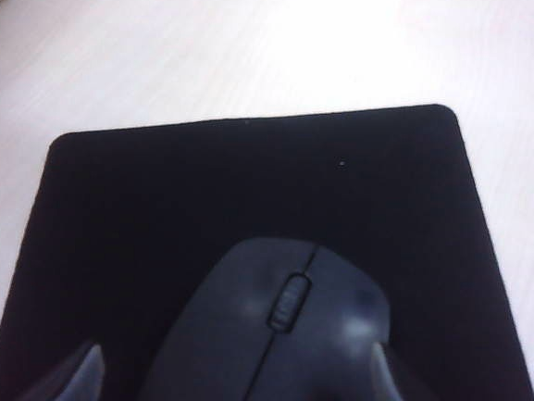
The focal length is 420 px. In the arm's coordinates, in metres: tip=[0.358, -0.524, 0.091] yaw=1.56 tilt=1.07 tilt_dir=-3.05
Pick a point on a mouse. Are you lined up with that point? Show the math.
Mouse: at (284, 322)
Where the gripper would land, going straight down: (272, 378)
Error right in the picture ≈ 0.008 m
Error up in the picture ≈ 0.010 m
Picture right, in the arm's axes = (cos(yaw), sin(yaw)) = (cos(1.56), sin(1.56)) = (0.011, 1.000)
Picture up, in the arm's axes = (-sin(yaw), cos(yaw)) = (-1.000, 0.011)
Move = error right * picture right + error up * picture up = 0.008 * (0.011, 1.000) + 0.010 * (-1.000, 0.011) = (-0.010, 0.008) m
Goal = tip + move = (0.358, -0.524) + (-0.010, 0.008) = (0.348, -0.516) m
Distance to move = sqrt((-0.010)^2 + 0.008^2) = 0.013 m
Lined up (within 0.02 m)? 0.013 < 0.02, so yes
